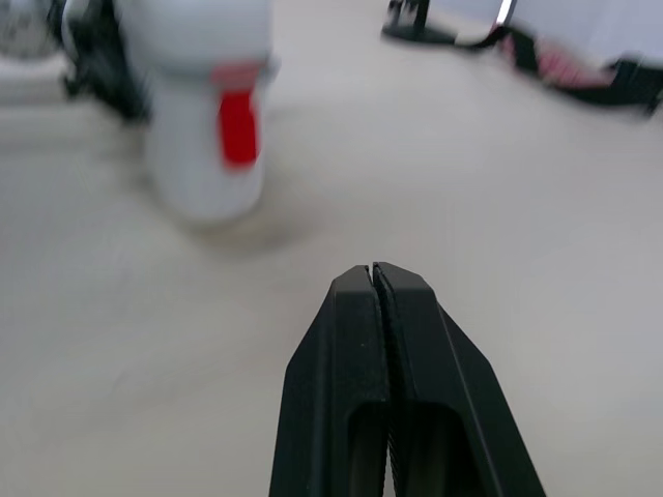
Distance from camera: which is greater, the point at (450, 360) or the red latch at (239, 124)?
red latch at (239, 124)
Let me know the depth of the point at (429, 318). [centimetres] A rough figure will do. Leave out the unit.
7
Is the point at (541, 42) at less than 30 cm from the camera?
No
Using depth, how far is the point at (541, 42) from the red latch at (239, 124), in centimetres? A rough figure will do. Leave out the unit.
49
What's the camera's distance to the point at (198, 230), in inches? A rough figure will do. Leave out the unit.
7
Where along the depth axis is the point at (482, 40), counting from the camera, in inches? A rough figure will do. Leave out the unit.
20
